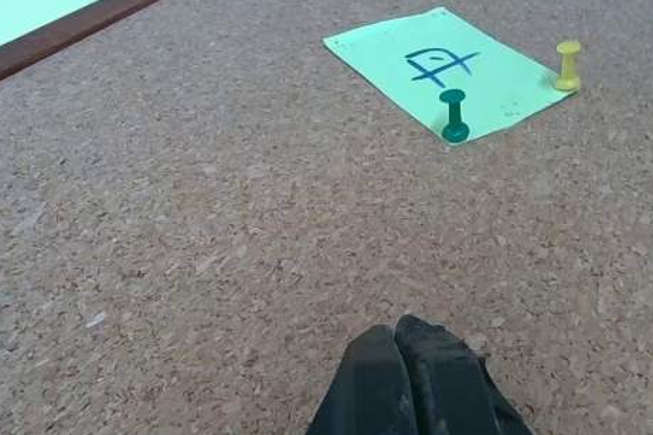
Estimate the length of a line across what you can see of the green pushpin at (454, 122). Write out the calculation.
Physical span ≈ 1.4 cm
Edge pixels: (452, 89), (456, 141)
Apparent span = sqrt((456 - 452)^2 + (141 - 89)^2) = 52 px
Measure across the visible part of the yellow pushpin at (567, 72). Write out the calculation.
Physical span ≈ 1.4 cm
Edge pixels: (567, 41), (567, 91)
Apparent span = 91 - 41 = 50 px
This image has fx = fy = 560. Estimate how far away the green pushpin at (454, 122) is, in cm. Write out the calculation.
Distance from the camera = focal length * physical span / apparent span = 560 * 1.4 / 52 = 15.1 cm
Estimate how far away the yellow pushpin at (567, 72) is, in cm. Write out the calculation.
Distance from the camera = focal length * physical span / apparent span = 560 * 1.4 / 50 = 15.7 cm
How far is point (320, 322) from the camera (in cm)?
11.3
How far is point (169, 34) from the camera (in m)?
0.21
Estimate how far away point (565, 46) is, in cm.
16.4
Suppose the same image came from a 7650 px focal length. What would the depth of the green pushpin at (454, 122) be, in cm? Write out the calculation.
Distance from the camera = focal length * physical span / apparent span = 7650 * 1.4 / 52 = 206.0 cm
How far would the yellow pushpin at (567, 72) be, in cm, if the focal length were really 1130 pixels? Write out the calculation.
Distance from the camera = focal length * physical span / apparent span = 1130 * 1.4 / 50 = 31.6 cm
